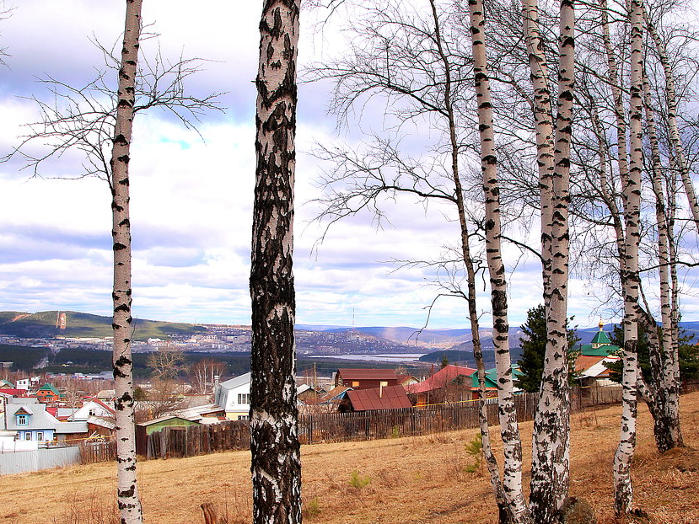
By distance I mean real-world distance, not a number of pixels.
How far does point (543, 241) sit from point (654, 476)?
4.05 metres

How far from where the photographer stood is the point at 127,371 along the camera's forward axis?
449 cm

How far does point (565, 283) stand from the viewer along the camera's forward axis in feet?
18.1

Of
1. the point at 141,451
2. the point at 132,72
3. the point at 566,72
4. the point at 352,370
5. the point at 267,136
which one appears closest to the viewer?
the point at 267,136

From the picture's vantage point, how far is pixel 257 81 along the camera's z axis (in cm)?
380

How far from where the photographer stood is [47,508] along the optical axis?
13.1m

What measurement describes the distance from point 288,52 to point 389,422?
24722mm

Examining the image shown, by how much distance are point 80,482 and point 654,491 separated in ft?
55.2

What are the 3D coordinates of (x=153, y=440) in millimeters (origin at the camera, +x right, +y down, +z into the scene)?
(-8463, 7740, 25406)

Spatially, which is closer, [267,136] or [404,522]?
[267,136]

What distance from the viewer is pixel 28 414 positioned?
63.7 meters

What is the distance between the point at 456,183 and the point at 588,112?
3427 millimetres

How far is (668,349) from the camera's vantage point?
9.67m

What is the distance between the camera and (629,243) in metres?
6.37

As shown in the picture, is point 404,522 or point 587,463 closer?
point 404,522

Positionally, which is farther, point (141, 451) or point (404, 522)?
point (141, 451)

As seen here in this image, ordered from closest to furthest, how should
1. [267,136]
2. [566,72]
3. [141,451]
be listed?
[267,136], [566,72], [141,451]

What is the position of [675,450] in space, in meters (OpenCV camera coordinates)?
(5.28, 3.05, 9.02)

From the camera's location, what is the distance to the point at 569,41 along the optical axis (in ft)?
19.2

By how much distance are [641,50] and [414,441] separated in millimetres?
17702

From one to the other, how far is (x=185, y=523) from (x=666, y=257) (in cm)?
912

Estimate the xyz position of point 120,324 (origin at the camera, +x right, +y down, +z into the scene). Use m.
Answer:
(-1.71, 0.48, 4.47)

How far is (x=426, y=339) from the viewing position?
9932 millimetres
